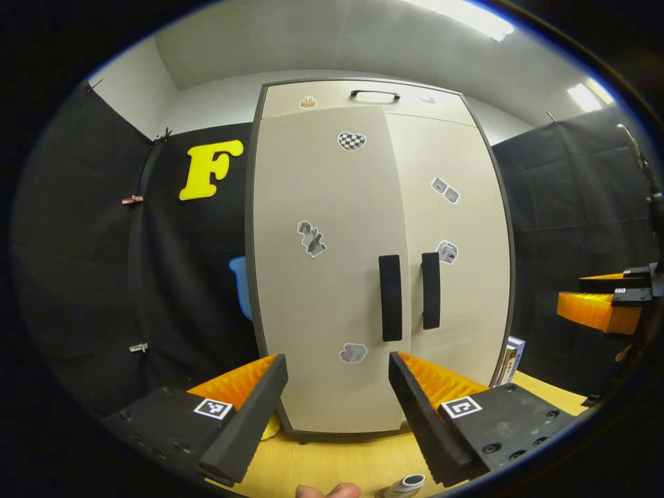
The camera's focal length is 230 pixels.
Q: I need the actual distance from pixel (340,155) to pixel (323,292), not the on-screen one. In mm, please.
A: 267 mm
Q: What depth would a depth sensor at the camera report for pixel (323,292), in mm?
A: 342 mm
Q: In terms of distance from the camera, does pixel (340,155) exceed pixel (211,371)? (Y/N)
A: N
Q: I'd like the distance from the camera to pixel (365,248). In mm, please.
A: 340 mm
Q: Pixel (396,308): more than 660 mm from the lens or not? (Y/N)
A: N
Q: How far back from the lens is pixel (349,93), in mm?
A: 409 mm
